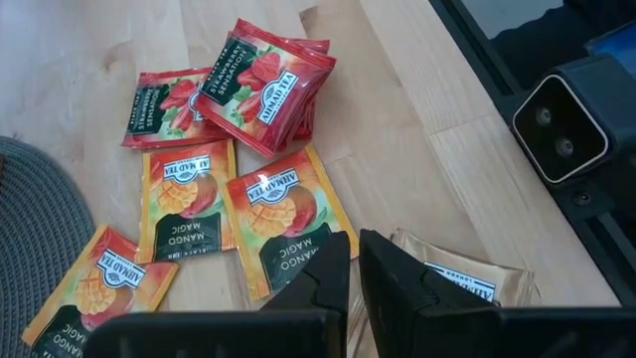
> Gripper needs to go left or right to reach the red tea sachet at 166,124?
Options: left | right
left
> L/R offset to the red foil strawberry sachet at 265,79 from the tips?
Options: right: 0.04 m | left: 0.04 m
left: 0.04 m
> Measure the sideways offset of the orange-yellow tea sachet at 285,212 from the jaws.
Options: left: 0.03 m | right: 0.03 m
left: 0.03 m
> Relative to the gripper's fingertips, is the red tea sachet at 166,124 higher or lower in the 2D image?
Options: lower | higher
higher
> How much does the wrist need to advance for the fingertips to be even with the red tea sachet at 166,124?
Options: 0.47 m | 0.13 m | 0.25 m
0.13 m
